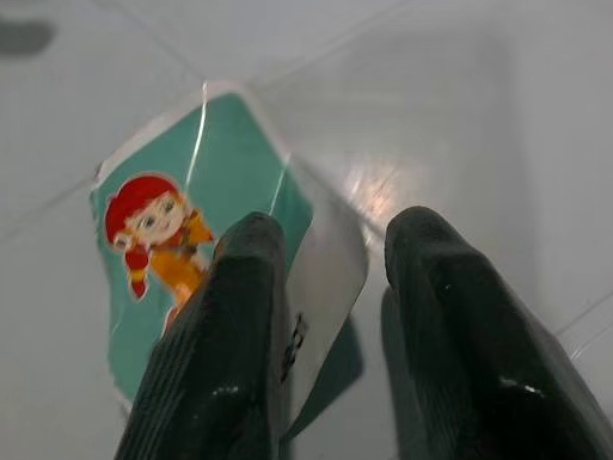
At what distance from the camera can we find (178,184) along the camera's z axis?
12.2 cm

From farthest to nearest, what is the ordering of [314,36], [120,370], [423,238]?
[314,36] → [120,370] → [423,238]

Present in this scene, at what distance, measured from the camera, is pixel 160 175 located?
0.401 ft

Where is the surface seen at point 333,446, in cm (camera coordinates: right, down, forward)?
(0.5, 4.3, 9.8)

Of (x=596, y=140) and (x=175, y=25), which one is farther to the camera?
(x=175, y=25)

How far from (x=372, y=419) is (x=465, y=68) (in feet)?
0.342

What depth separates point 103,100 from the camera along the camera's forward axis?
0.153m

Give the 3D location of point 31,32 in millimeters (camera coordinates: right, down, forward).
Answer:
(-100, -72, 171)

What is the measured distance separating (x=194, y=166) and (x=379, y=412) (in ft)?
0.238

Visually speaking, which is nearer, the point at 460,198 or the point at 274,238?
the point at 274,238

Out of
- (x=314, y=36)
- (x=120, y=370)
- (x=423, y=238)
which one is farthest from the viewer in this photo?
(x=314, y=36)

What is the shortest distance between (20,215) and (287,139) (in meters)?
0.079

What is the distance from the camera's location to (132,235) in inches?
4.72

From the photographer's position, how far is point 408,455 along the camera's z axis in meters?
0.097

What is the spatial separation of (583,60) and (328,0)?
0.083 m

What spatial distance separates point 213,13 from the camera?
0.543 feet

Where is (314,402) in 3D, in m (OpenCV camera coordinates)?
(0.002, 0.036, 0.104)

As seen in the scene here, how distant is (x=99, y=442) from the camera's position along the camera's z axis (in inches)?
4.18

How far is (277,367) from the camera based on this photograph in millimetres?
76

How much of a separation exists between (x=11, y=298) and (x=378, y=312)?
94 millimetres

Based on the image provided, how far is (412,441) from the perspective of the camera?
99 mm

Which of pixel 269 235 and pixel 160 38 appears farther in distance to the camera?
pixel 160 38
